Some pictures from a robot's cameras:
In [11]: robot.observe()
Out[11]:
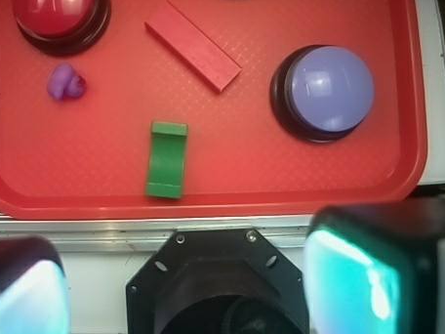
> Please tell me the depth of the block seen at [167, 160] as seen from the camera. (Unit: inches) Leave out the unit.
10.8
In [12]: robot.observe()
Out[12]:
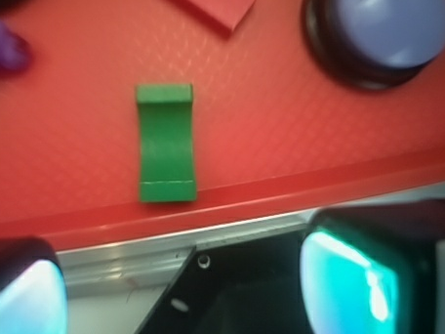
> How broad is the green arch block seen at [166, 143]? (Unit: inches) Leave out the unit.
1.1
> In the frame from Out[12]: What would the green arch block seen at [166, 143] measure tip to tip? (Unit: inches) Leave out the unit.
2.4
